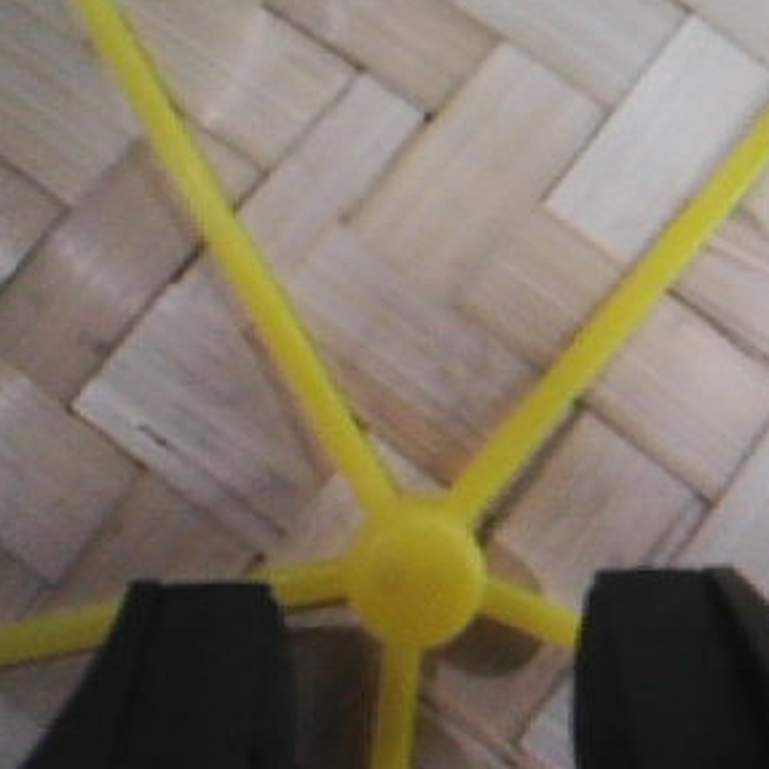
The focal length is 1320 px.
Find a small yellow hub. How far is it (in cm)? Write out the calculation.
Location: (413, 564)
Endpoints: (365, 526), (466, 626)
Span in the image = √((466 − 365)² + (626 − 526)²) = 142 px
Actual span ≈ 1.4 cm
Distance = focal length × actual span ÷ span in the image = 1320 × 1.4 ÷ 142 = 13.0 cm
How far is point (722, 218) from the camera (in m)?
0.15
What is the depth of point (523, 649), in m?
0.14
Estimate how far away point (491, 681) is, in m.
0.14
